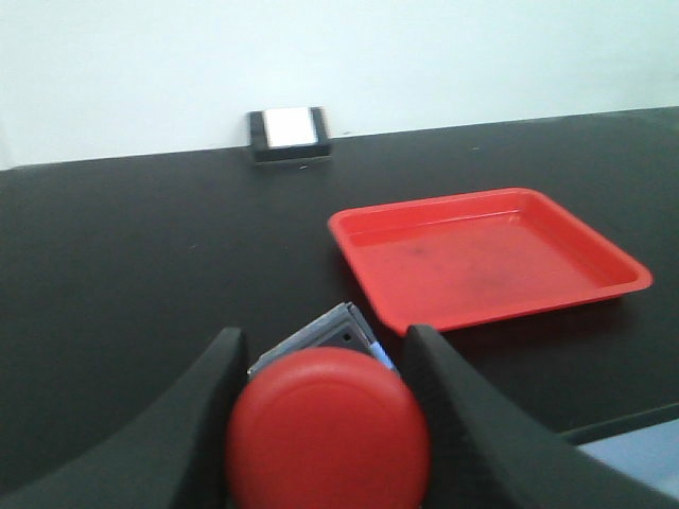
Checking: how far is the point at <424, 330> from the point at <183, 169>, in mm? Around 888 mm, point to point.
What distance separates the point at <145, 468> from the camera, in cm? About 6.6 cm.
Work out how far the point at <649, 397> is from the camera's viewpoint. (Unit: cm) Maybe 49.5 cm.
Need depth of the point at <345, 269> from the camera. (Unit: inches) Somewhere near 26.3 in.
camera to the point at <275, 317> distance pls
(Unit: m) Around 0.591 m.
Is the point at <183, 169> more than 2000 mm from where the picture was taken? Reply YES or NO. NO
